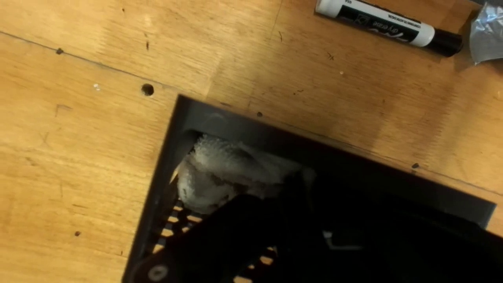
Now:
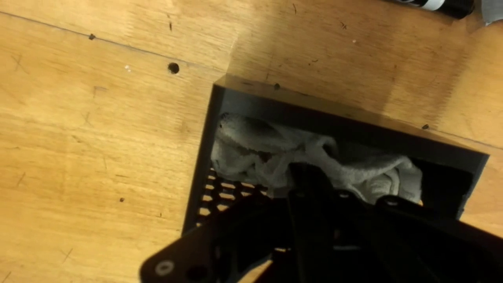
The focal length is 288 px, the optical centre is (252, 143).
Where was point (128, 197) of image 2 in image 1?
[85, 230]
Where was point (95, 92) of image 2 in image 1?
[57, 111]
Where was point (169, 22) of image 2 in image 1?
[147, 41]
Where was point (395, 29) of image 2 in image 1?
[383, 63]
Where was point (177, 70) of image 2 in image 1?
[151, 92]
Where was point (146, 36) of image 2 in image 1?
[120, 54]
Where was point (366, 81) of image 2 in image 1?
[353, 115]
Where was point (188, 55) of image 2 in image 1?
[164, 76]
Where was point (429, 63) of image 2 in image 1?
[418, 100]
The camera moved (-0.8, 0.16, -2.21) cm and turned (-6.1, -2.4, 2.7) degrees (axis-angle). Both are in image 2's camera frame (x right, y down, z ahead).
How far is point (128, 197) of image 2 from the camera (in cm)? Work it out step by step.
In image 1: (85, 230)
Lens distortion: small
With the camera's turn undone = (85, 230) rotated by (6.1, 2.4, -2.7) degrees = (108, 203)
Shift in x = 108 - 128 = -20 px
Pixels from centre = 108 - 252 = -144 px
Depth = (focal length * move right - pixels from centre * move ahead) / shift = (288 * (-0.8) - (-144) * (-2.21)) / (-20) = (-230.4 - 318.24) / (-20) = -548.64 / (-20) = 27.4 cm
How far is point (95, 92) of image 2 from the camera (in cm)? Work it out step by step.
In image 1: (57, 111)
Lens distortion: small
With the camera's turn undone = (57, 111) rotated by (6.1, 2.4, -2.7) degrees = (69, 90)
Shift in x = 69 - 95 = -26 px
Pixels from centre = 69 - 252 = -183 px
Depth = (focal length * move right - pixels from centre * move ahead) / shift = (288 * (-0.8) - (-183) * (-2.21)) / (-26) = (-230.4 - 404.43) / (-26) = -634.83 / (-26) = 24.4 cm
